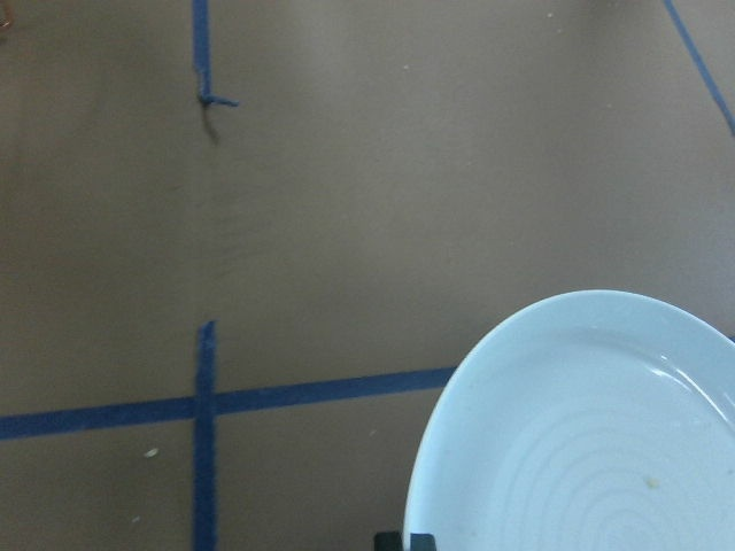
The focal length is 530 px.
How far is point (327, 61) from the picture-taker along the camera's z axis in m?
0.354

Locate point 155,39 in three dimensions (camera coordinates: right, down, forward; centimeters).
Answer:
(-13.2, -14.8, 33.0)

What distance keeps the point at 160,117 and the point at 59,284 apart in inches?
4.41

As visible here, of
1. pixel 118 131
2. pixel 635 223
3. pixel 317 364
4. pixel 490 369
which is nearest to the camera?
pixel 490 369

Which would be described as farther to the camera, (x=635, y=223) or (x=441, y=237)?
(x=635, y=223)

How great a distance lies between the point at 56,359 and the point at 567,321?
0.222m

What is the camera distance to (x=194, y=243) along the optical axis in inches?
10.98

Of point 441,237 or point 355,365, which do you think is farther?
point 441,237

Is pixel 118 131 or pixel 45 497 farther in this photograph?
pixel 118 131

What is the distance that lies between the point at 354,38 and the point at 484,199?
0.480 feet

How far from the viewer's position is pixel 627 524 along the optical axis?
20.3 centimetres

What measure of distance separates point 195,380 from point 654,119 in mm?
371

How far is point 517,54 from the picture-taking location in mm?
398

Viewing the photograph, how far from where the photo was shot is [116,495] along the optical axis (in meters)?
0.224

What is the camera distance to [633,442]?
21.2 centimetres

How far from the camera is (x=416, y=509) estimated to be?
17.1 centimetres

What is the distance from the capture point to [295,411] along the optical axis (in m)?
0.255

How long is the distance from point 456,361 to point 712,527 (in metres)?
0.128

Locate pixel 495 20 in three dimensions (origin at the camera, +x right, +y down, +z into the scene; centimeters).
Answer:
(9.8, -19.9, 40.9)

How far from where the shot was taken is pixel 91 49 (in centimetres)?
31.7

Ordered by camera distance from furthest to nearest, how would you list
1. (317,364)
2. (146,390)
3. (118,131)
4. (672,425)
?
1. (118,131)
2. (317,364)
3. (146,390)
4. (672,425)

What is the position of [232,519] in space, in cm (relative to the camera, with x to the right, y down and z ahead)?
(-5.8, 10.4, 23.0)

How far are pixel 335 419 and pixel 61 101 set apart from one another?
0.761 ft
